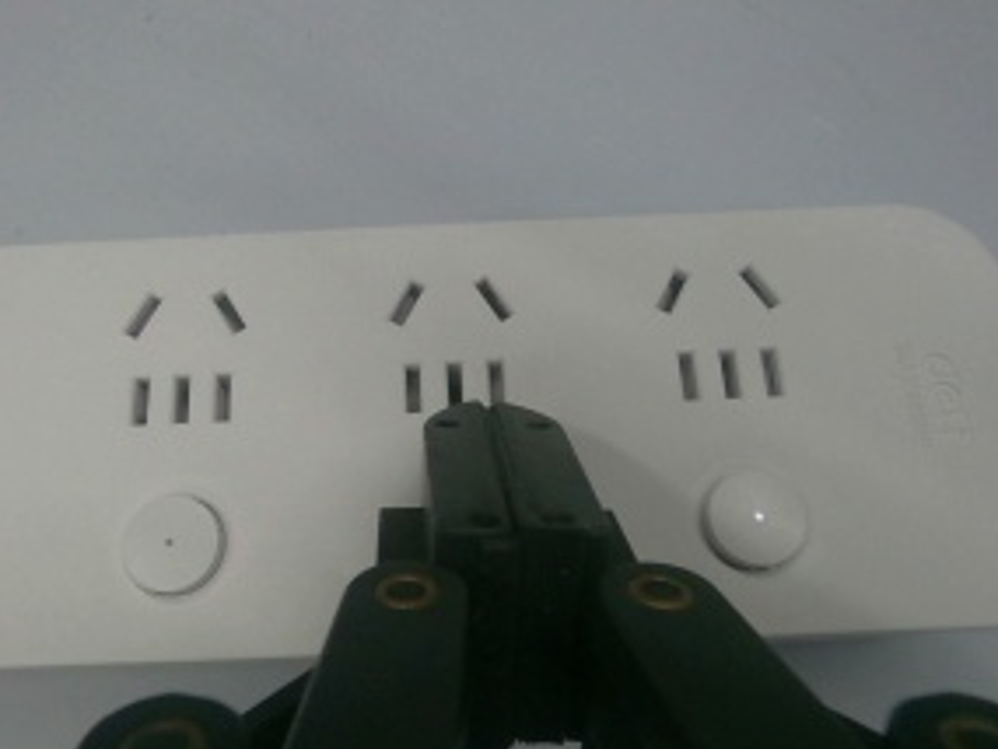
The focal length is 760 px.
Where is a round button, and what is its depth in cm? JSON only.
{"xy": [754, 516], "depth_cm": 10.9}
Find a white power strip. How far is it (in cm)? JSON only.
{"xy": [71, 446], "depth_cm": 11.5}
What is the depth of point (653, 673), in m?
0.061
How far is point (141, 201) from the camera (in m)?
0.164
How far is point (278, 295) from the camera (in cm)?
12.1
